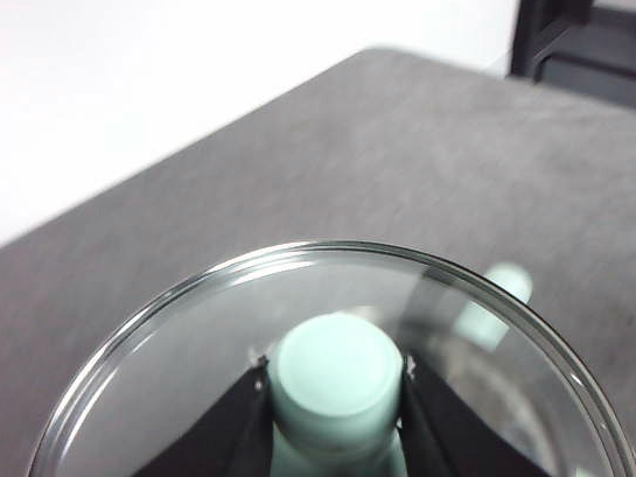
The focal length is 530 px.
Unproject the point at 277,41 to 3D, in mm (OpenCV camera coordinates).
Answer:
(-56, -271, 735)

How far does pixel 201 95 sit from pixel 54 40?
7.66 inches

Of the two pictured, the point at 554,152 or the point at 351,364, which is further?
the point at 554,152

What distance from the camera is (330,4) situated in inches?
31.01

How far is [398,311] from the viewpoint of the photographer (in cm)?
18.3

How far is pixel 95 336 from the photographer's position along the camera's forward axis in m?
0.462

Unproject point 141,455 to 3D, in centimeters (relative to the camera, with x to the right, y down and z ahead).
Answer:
(-5.1, 6.3, 15.7)

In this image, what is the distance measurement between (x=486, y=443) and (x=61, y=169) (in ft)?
1.909

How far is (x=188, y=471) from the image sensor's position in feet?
0.252

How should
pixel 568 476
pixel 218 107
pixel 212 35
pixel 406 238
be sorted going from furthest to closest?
pixel 218 107, pixel 212 35, pixel 406 238, pixel 568 476

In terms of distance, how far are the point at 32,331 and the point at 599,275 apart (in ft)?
1.691

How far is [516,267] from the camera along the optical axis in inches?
19.96

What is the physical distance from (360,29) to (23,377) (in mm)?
701

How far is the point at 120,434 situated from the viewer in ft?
0.510

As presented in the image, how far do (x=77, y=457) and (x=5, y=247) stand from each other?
18.78 inches

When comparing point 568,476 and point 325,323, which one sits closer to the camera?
point 325,323

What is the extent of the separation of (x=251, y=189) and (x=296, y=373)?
0.521 meters

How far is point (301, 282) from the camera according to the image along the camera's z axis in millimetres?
187

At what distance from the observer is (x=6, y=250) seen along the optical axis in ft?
1.794

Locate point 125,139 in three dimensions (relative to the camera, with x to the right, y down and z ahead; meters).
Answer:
(-0.219, -0.113, 0.615)

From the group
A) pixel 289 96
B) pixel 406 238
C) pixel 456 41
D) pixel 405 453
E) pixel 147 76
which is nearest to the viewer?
pixel 405 453

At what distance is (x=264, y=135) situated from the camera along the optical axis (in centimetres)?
70.2
